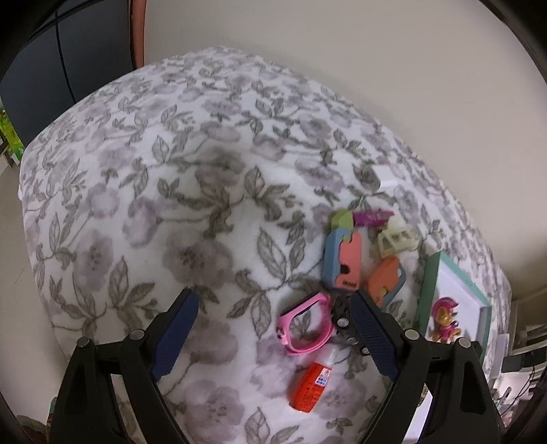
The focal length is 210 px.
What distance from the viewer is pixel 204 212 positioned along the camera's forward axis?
22.2cm

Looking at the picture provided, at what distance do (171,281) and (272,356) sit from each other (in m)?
0.12

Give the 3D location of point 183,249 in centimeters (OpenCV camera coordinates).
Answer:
(-9.1, 1.5, 20.1)

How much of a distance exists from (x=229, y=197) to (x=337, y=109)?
0.33m

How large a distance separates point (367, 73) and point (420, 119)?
162 millimetres

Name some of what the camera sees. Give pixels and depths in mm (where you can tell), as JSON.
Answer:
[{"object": "black toy car", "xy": [342, 316], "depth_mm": 172}, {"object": "flowered cloth", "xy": [191, 191], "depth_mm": 230}, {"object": "pink ring", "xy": [306, 323]}]

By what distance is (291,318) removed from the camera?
17.9cm

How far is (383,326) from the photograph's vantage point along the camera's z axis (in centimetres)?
7.5

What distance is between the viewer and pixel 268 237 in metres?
0.23

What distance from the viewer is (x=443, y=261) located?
0.24 m

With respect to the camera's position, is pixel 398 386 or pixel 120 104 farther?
pixel 120 104

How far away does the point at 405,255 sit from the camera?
0.837ft

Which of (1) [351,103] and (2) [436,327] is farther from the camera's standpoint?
(1) [351,103]

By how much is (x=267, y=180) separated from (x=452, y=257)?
13.91 inches

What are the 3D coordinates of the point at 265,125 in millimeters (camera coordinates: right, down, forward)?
(-12, -176, 305)

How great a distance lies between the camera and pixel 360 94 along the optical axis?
1.287ft

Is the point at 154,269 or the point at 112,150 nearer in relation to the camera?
the point at 154,269

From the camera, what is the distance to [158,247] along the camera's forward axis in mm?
196
